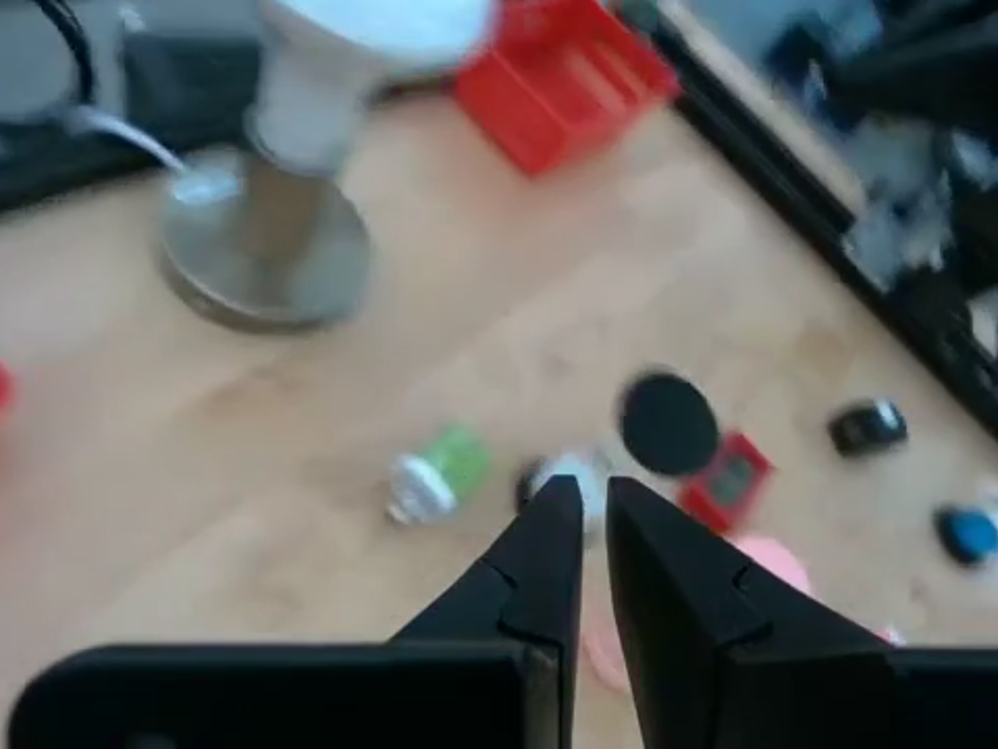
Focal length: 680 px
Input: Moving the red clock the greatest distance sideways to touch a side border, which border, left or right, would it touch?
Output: left
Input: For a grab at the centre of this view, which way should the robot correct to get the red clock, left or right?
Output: right
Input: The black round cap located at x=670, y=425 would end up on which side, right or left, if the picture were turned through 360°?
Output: right
